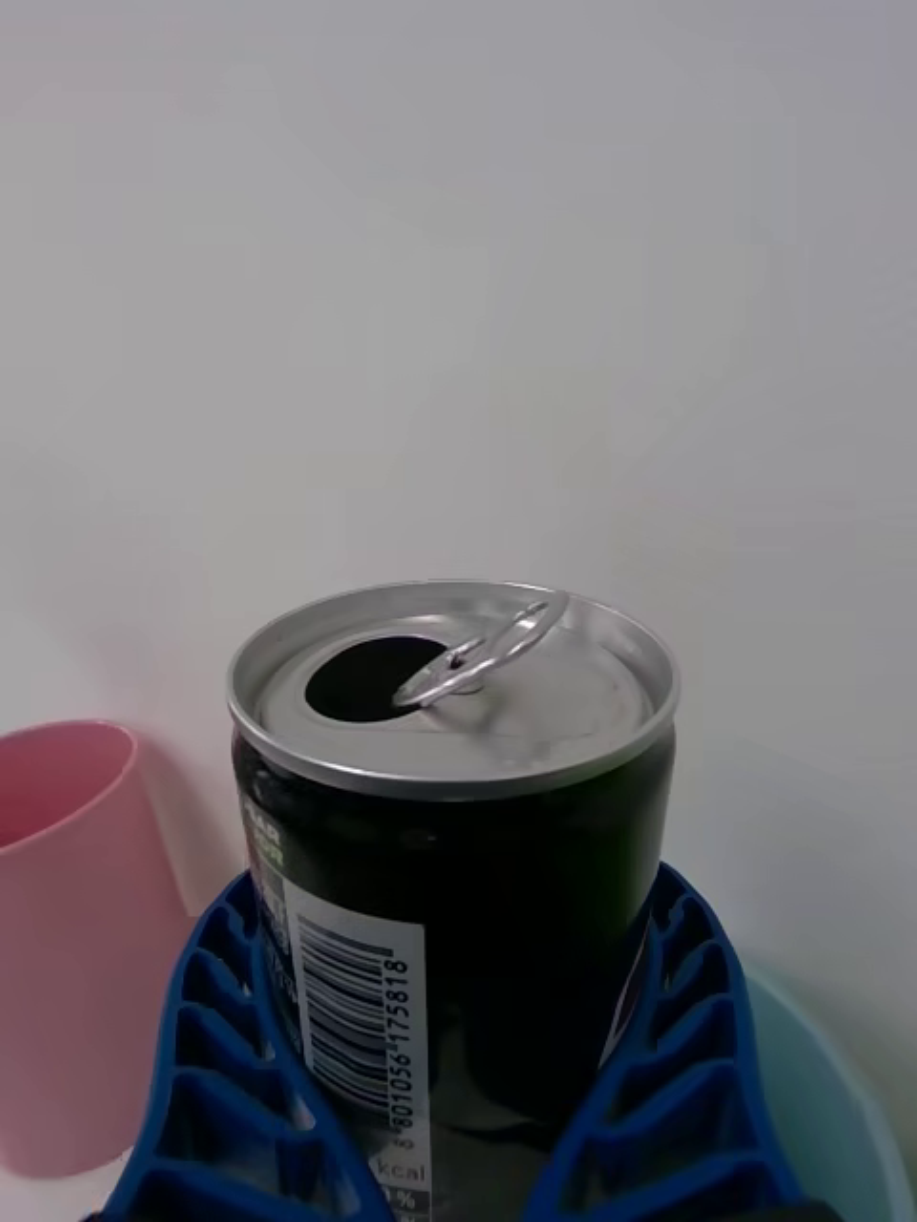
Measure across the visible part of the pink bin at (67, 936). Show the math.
Physical span ≈ 26.3 cm
Edges: (95, 722), (95, 1165)
Span in the image = 1165 − 722 = 443 px
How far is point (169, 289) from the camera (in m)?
0.30
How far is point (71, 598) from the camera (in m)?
0.46
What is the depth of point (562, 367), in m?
0.21
